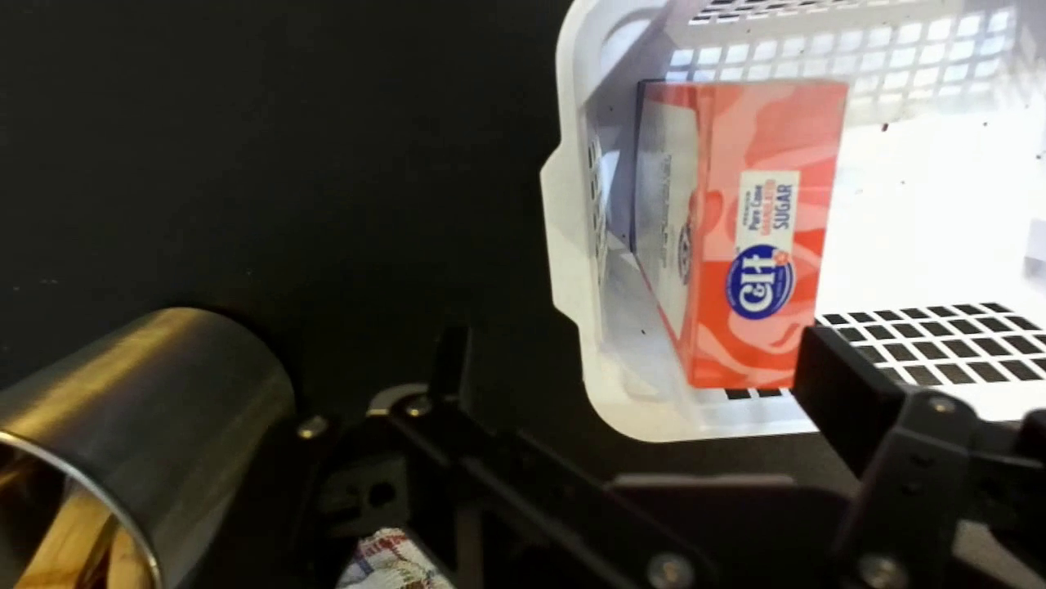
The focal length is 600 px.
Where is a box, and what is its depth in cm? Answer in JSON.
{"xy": [739, 140], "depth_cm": 16.9}
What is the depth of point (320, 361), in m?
0.40
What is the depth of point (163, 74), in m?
0.34
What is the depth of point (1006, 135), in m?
0.32
